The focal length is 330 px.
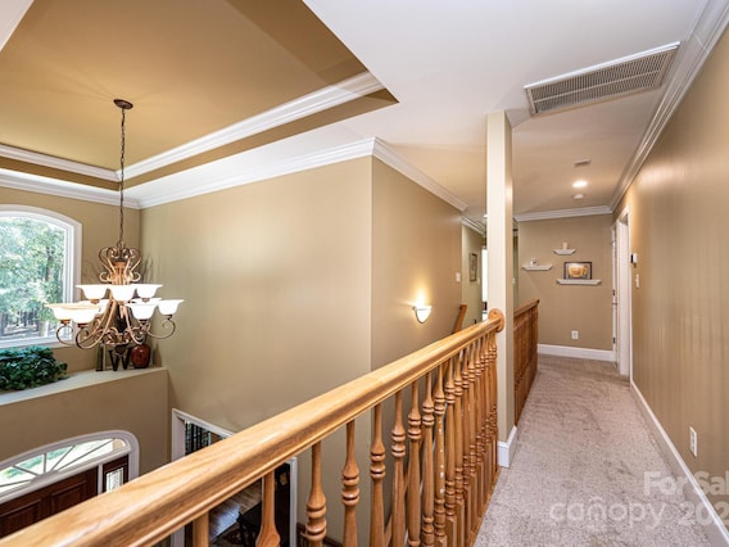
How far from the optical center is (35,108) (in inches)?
101

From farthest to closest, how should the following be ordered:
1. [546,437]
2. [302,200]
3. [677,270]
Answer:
[302,200] > [546,437] > [677,270]

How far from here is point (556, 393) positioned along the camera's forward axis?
352cm

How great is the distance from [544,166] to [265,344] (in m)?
3.37

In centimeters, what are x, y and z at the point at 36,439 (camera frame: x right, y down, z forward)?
(-321, 163, 323)

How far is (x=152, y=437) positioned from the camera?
410 centimetres

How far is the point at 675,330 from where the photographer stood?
2.09 metres

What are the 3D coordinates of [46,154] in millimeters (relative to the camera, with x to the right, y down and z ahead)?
(-3322, -1241, 3446)

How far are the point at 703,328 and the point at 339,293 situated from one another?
2.28 meters

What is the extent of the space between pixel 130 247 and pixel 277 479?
144 inches

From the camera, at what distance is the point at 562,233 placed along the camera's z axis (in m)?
5.44

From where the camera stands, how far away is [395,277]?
303 centimetres

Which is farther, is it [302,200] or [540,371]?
[540,371]

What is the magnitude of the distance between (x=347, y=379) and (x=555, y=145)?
2695mm

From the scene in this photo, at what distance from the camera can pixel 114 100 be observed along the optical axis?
2444 millimetres

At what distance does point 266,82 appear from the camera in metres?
2.21

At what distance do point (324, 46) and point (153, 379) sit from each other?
14.0ft

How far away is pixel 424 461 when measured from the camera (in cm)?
119

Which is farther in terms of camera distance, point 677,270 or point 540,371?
point 540,371

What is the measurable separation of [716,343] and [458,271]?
3.21 meters

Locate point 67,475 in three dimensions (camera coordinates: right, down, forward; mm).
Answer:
(-3271, 2225, 3627)

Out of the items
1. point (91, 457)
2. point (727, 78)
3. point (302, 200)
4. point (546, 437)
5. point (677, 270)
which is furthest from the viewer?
point (91, 457)

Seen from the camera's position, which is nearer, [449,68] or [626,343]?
[449,68]
